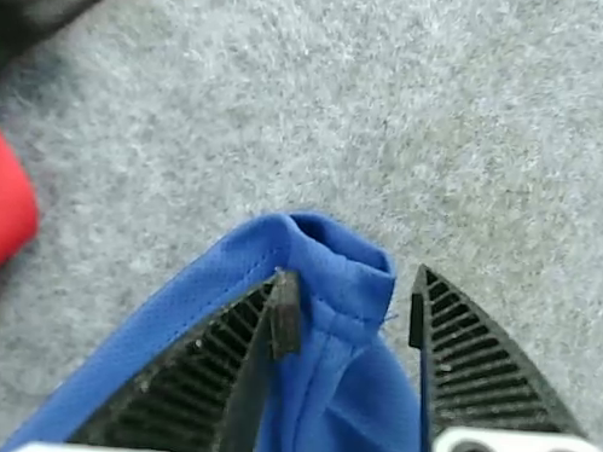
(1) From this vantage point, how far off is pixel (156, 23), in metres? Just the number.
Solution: 0.144
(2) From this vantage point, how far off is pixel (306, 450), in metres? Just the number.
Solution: 0.138
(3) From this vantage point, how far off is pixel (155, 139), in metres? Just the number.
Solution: 0.143
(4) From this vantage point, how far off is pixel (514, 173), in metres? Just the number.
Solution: 0.179
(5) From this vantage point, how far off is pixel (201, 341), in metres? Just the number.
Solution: 0.104
